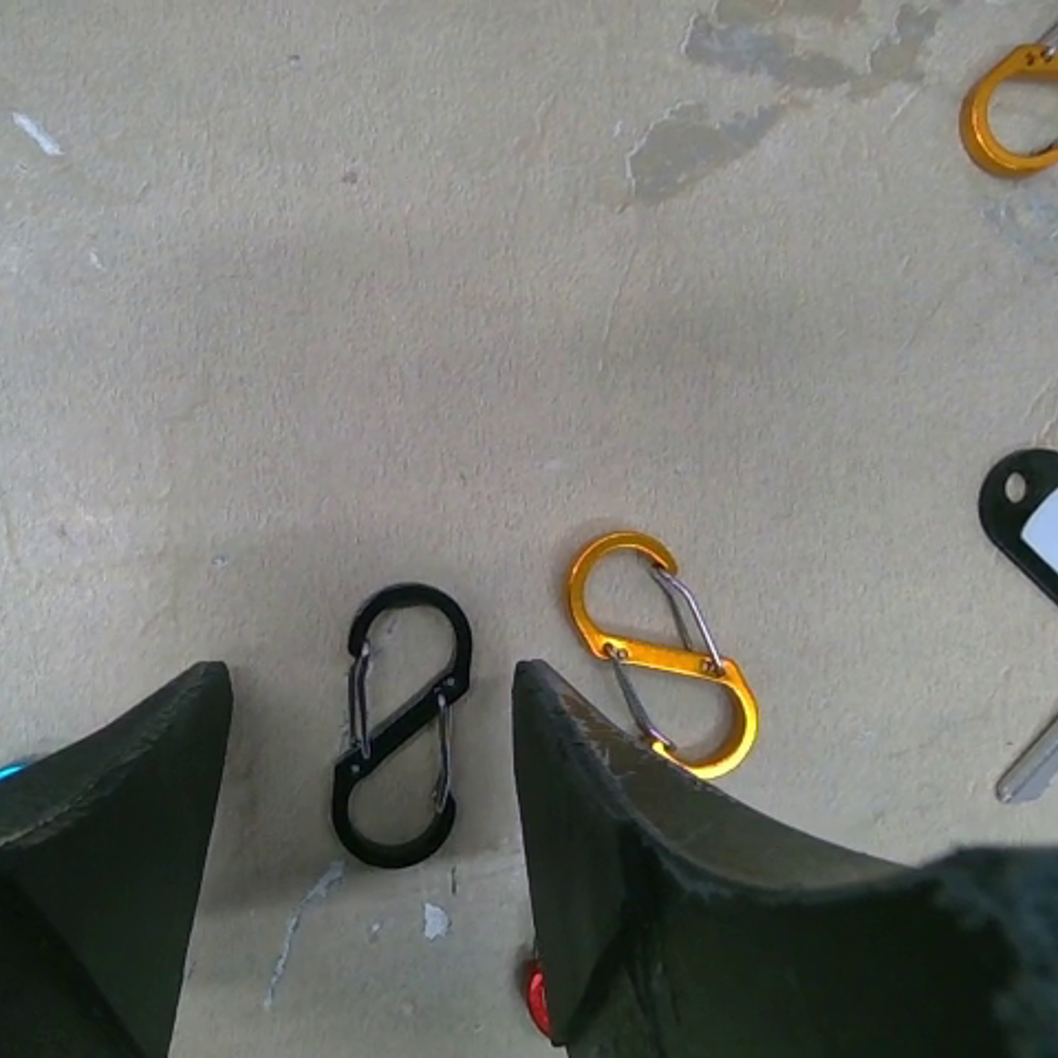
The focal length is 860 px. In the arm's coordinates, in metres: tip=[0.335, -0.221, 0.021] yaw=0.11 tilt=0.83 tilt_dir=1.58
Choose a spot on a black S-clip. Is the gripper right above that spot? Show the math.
Black S-clip: pixel (406, 724)
Spot straight below the gripper: (367, 675)
Gap right in the picture ≈ 0.007 m
Gap up in the picture ≈ -0.009 m
Picture right, in the arm's axes = (cos(yaw), sin(yaw)) = (cos(0.11), sin(0.11)) = (0.994, 0.110)
Picture up, in the arm's axes = (-sin(yaw), cos(yaw)) = (-0.110, 0.994)
Move = gap right * picture right + gap up * picture up = 0.007 * (0.994, 0.110) + (-0.009) * (-0.110, 0.994) = (0.008, -0.008) m
Target = tip + move = (0.335, -0.221) + (0.008, -0.008) = (0.343, -0.229) m
Distance to move = sqrt(0.008^2 + (-0.008)^2) = 0.011 m
Lined up (within 0.02 m)? 0.011 < 0.02, so yes
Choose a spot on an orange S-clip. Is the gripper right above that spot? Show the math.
Orange S-clip: pixel (664, 682)
Spot straight below the gripper: (367, 675)
Gap right in the picture ≈ 0.057 m
Gap up in the picture ≈ -0.003 m
Picture right, in the arm's axes = (cos(yaw), sin(yaw)) = (cos(0.11), sin(0.11)) = (0.994, 0.110)
Picture up, in the arm's axes = (-sin(yaw), cos(yaw)) = (-0.110, 0.994)
Move = gap right * picture right + gap up * picture up = 0.057 * (0.994, 0.110) + (-0.003) * (-0.110, 0.994) = (0.057, 0.003) m
Target = tip + move = (0.335, -0.221) + (0.057, 0.003) = (0.392, -0.218) m
Distance to move = sqrt(0.057^2 + 0.003^2) = 0.057 m
Lined up (within 0.02 m)? 0.057 >= 0.02, so no
